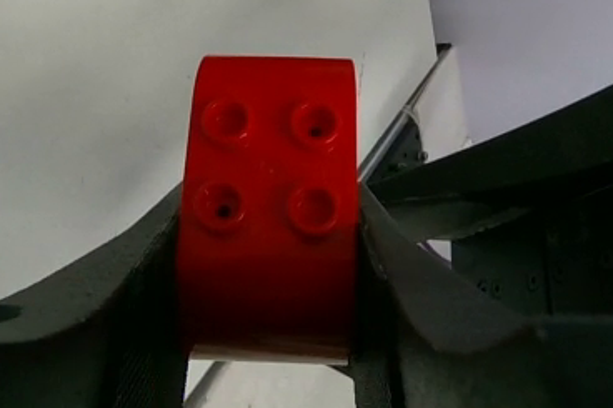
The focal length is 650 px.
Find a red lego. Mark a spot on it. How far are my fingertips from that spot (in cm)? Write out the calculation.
Where the fingertips would meet: at (273, 191), depth ≈ 14.9 cm
Red lego: at (265, 255), depth ≈ 10.9 cm
Forward = object depth − fingertip depth = 10.9 − 14.9 = -4.0 cm
Right of the fingertips ≈ 0.0 cm
Down from the fingertips ≈ 0.6 cm
Total distance = √(forward² + right² + down²) = √((-4.0)² + 0.0² + 0.6²) = 4.0 cm
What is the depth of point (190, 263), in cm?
10.9
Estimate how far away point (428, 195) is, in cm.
18.4
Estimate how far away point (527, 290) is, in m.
0.19
